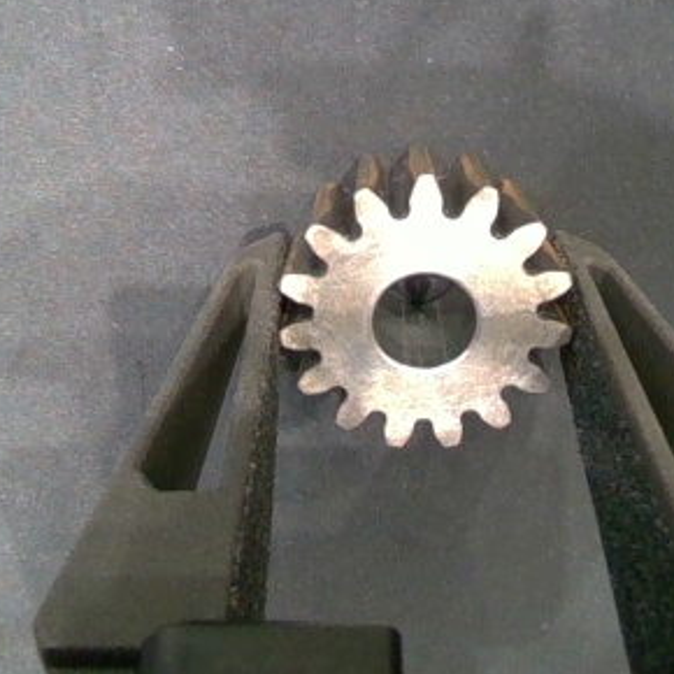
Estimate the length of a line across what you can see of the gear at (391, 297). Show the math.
Physical span ~ 3.6 cm
Endpoints: (291, 297), (554, 297)
Span in the image = 554 - 291 = 263 px
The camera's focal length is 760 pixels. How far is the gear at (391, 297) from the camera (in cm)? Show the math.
Distance from the camera = focal length * physical span / span in the image = 760 * 3.6 / 263 = 10.4 cm
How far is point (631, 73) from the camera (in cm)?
11.7
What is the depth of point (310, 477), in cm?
14.9
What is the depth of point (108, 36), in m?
0.119
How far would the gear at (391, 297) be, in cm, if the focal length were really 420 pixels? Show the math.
Distance from the camera = focal length * physical span / span in the image = 420 * 3.6 / 263 = 5.7 cm
